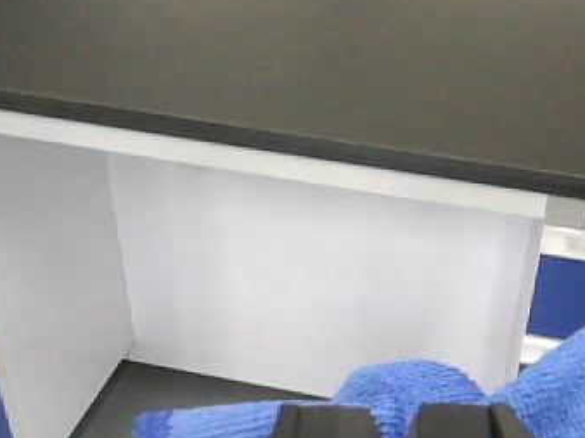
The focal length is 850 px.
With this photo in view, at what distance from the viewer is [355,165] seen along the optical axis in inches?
30.96

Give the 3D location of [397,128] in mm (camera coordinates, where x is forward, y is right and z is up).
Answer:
(800, 98, 85)

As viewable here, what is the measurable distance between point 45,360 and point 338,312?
44.6cm

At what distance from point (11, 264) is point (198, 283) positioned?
1.181 ft

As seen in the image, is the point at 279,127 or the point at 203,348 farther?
the point at 203,348

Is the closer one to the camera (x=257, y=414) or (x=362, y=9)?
(x=257, y=414)

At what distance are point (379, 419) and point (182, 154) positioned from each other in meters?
0.721

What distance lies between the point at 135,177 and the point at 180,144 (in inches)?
21.54

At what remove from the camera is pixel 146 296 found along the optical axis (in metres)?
1.508

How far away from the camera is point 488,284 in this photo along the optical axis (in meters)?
1.282

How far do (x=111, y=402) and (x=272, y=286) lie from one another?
1.210 feet

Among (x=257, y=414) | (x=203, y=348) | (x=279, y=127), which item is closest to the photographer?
(x=257, y=414)

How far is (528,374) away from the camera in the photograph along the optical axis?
14.6 cm

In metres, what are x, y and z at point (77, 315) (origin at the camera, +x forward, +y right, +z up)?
(1.354, -0.325, -0.149)

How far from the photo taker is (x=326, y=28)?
100.4 cm

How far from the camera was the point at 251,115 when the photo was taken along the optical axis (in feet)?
2.705

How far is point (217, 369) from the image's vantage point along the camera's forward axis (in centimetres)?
156.6

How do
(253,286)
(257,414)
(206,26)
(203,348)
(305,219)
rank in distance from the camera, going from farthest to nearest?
(203,348)
(253,286)
(305,219)
(206,26)
(257,414)

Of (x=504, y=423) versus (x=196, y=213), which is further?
(x=196, y=213)

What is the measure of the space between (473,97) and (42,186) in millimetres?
623

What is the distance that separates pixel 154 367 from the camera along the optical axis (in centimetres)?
159.9

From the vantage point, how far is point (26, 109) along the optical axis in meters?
0.868

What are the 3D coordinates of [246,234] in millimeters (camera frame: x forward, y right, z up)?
(1365, -71, -25)
